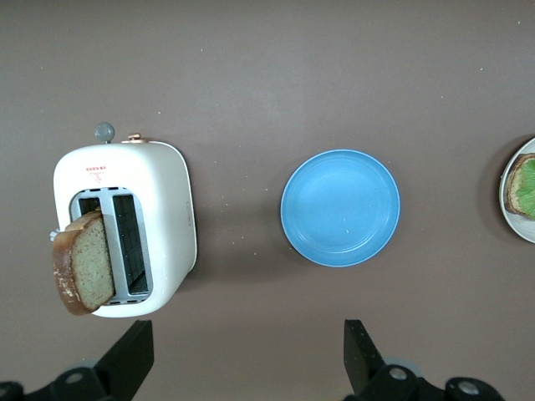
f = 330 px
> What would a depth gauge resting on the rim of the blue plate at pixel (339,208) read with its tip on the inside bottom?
~1.5 centimeters.
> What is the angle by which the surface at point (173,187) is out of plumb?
~1°.
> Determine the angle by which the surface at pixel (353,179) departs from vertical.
~86°.
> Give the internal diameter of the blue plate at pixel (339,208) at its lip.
~18.7 centimeters.
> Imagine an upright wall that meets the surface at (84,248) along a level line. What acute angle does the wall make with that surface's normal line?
~88°.
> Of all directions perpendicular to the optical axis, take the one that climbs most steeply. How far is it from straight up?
~81°.
